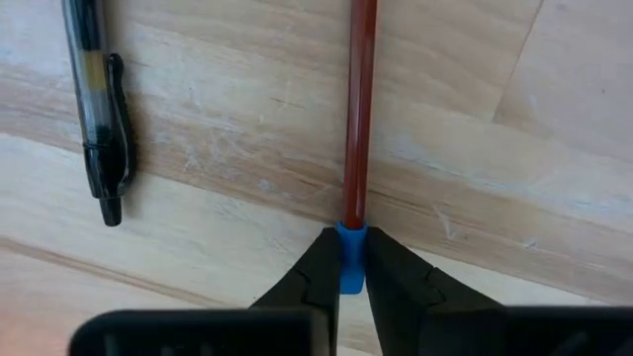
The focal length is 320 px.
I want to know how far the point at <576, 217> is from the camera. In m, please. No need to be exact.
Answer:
0.09 metres
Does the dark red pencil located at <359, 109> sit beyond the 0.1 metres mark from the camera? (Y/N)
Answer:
N
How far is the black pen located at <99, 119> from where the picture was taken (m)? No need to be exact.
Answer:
0.09 metres
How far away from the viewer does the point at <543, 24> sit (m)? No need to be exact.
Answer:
0.08 metres
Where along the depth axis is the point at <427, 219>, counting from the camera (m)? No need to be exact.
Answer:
0.10 metres
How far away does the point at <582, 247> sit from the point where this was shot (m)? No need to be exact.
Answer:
0.10 metres
